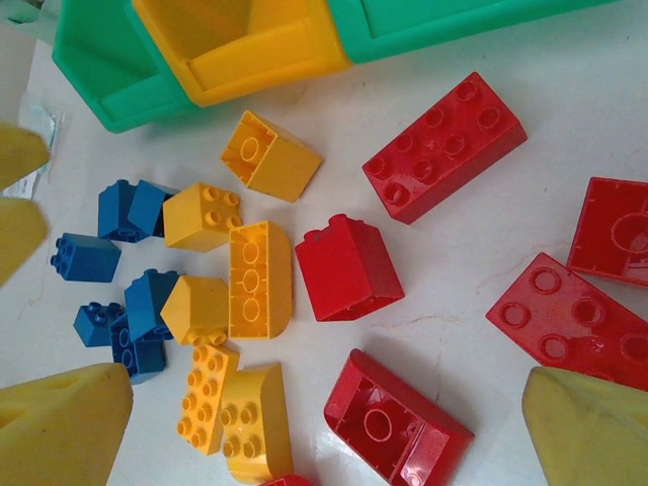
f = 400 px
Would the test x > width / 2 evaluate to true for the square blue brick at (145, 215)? no
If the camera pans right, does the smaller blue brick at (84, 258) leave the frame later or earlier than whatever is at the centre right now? earlier
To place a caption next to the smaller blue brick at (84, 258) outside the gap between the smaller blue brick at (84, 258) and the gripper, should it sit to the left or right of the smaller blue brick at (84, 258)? left
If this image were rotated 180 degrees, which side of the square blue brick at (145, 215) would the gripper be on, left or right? left
